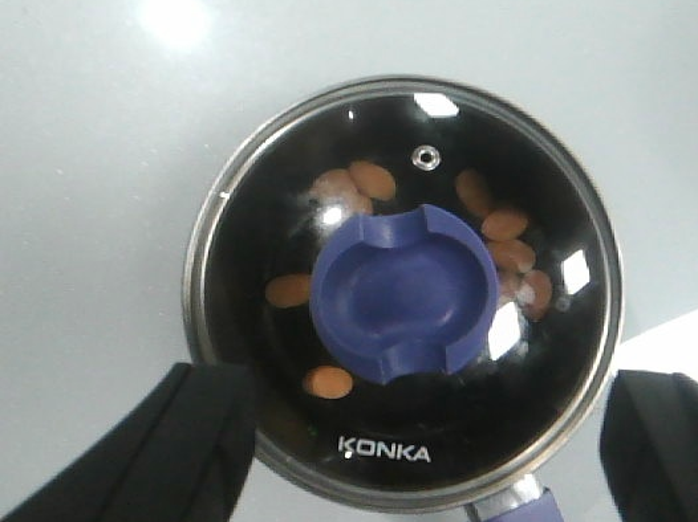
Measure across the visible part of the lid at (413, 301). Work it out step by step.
Real size ≈ 17.0 cm
Opposite edges: (291, 109), (523, 474)
Size in the image = √((523 - 291)² + (474 - 109)²) = 432 px
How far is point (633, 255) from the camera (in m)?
0.349
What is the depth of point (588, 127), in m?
0.351
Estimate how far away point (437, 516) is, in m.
0.346
